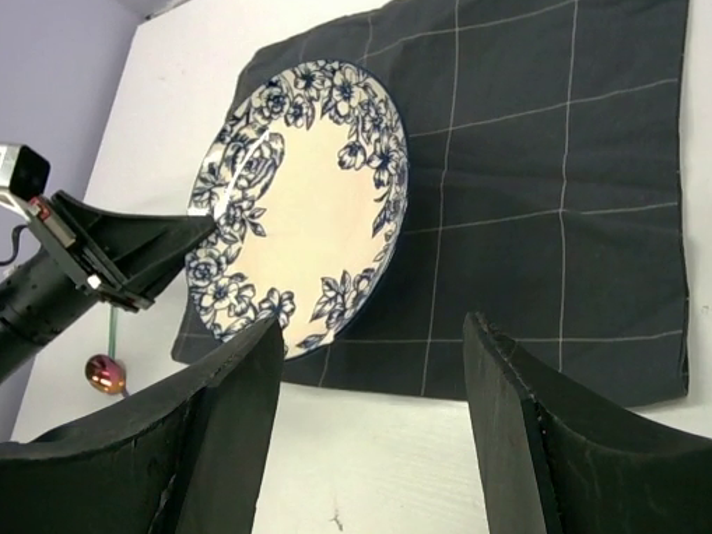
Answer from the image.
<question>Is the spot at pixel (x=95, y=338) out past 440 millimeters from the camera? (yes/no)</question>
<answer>yes</answer>
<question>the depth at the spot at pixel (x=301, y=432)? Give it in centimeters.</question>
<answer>roughly 46.0 centimeters</answer>
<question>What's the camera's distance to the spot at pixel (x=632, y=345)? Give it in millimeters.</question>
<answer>roughly 317 millimeters</answer>
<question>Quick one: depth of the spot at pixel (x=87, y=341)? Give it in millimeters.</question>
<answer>roughly 713 millimeters</answer>
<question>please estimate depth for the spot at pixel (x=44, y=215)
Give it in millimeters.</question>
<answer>roughly 420 millimeters</answer>
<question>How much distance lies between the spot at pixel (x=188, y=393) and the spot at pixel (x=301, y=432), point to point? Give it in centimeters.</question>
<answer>roughly 38.5 centimeters</answer>
